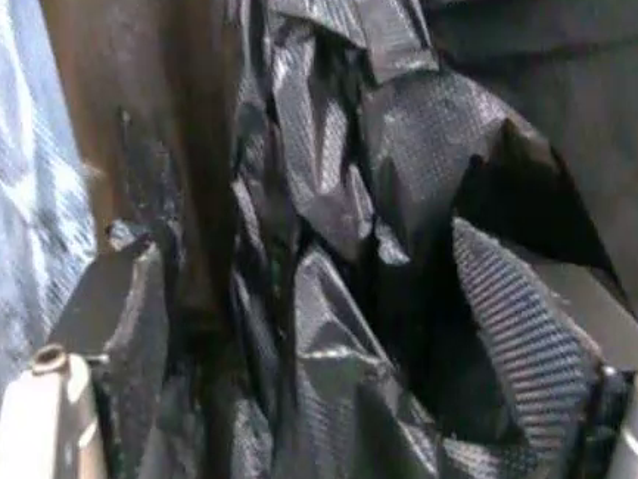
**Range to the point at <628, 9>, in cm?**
Roughly 19.2 cm.

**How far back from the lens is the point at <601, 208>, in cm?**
Roughly 21.5 cm.

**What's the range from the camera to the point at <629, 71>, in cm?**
Roughly 20.0 cm.

